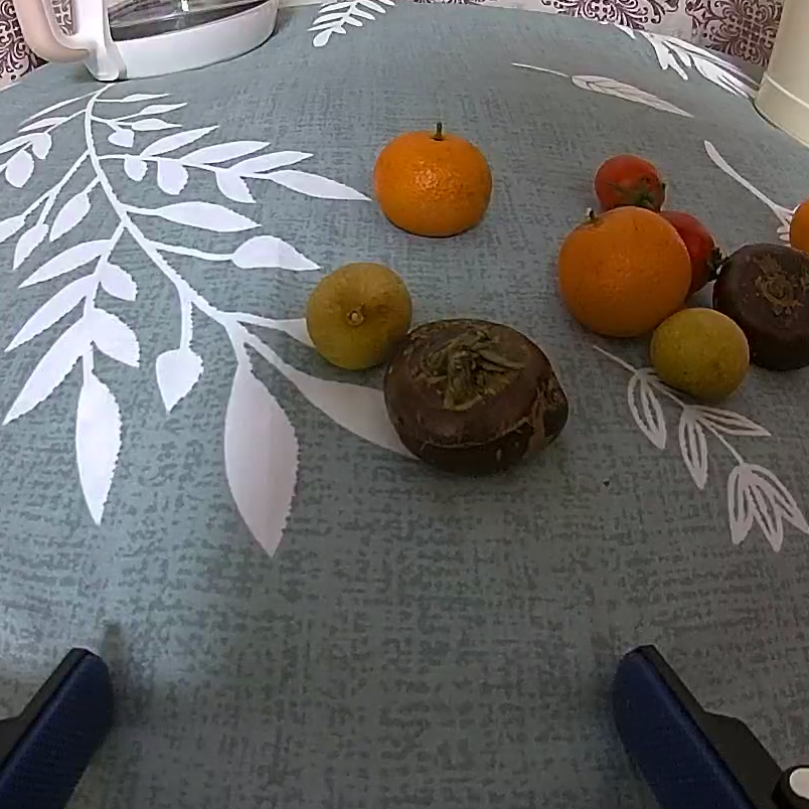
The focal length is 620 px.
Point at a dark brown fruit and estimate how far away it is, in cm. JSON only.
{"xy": [474, 398], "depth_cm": 12.7}
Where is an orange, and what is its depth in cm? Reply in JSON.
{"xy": [429, 180], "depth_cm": 17.9}
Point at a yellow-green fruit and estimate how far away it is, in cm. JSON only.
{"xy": [697, 348], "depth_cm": 14.2}
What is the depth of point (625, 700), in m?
0.101
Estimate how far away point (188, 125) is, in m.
0.259
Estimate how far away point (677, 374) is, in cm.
14.8
